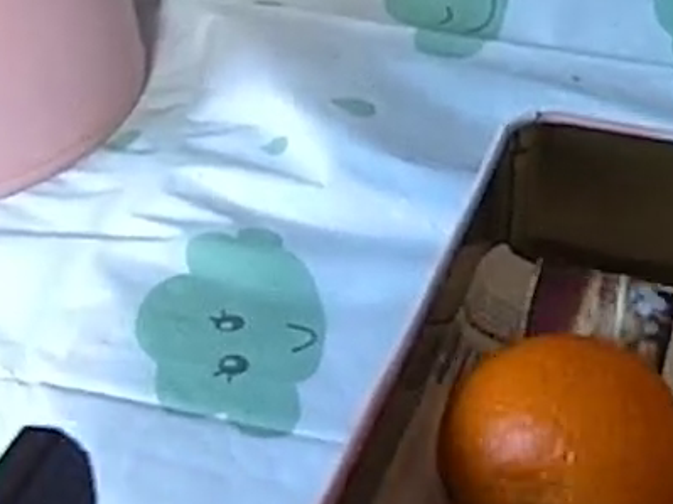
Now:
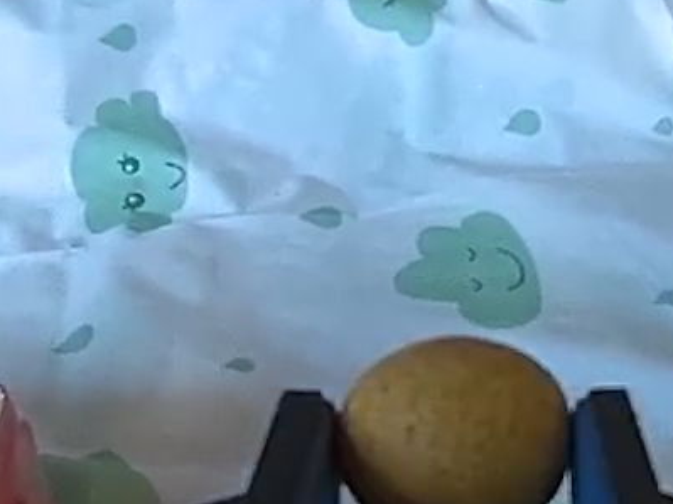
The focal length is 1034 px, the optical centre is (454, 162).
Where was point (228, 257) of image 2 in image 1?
out of view
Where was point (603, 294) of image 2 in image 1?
out of view
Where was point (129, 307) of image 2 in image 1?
out of view
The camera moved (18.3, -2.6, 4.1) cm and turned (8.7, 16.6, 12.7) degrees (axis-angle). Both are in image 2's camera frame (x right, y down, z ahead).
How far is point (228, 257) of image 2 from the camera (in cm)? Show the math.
Match in image 1: out of view, so can't triangulate
Depth ≈ 32.8 cm
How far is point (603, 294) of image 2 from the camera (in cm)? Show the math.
Match in image 1: out of view, so can't triangulate
Depth ≈ 30.5 cm
